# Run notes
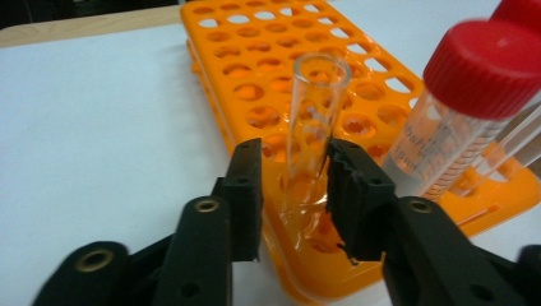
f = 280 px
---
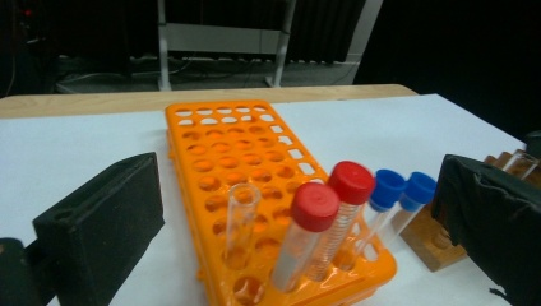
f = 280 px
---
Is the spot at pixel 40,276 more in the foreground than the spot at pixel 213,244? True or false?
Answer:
True.
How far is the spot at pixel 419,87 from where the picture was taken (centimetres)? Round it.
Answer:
126
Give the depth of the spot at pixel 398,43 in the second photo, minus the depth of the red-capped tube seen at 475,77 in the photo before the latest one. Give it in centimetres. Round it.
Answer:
128
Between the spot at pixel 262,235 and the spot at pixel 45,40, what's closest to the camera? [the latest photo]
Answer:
spot at pixel 262,235
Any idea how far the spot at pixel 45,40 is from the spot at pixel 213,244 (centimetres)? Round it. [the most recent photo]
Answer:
187
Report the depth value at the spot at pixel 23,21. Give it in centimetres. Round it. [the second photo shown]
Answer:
141
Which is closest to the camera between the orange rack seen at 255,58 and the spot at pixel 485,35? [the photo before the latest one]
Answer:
spot at pixel 485,35
